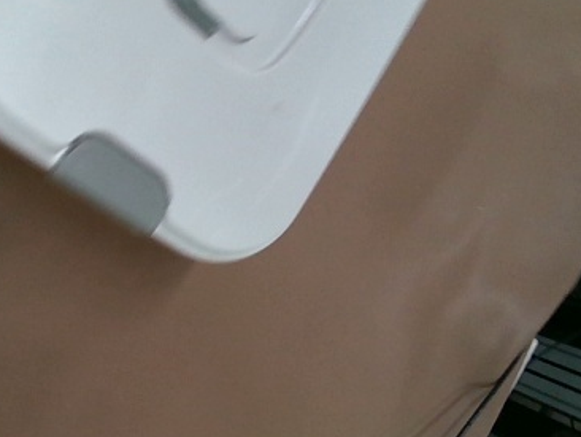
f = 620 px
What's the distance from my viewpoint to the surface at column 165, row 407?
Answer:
54.0 cm or so.
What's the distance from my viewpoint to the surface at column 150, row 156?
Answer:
33.4 cm or so.
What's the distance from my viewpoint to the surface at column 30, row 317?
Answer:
45.4 cm or so.
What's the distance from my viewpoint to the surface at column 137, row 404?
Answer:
52.1 cm or so.
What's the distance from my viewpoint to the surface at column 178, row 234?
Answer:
35.6 cm or so.
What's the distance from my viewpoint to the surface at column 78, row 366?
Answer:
48.4 cm or so.
